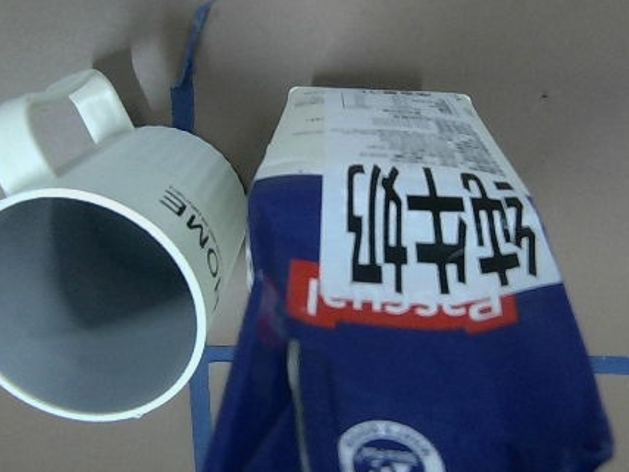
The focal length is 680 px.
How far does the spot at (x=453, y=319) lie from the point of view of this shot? Relative to the camera, the spot at (x=453, y=319) sits at a depth of 12.7 centimeters.
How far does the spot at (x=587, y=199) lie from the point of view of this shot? Relative to the camera, the spot at (x=587, y=199) sits at a depth of 29.4 centimeters.
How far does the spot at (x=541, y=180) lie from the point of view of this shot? Relative to the camera, the spot at (x=541, y=180) sits at a depth of 29.2 centimeters.
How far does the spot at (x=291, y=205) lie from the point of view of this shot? Relative to the camera, the spot at (x=291, y=205) sits at a depth of 15.3 centimeters.
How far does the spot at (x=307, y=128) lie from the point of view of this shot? Relative to the camera, the spot at (x=307, y=128) sits at a depth of 19.8 centimeters.
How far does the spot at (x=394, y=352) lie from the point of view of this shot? Relative to the camera, the spot at (x=394, y=352) sits at a depth of 12.2 centimeters.
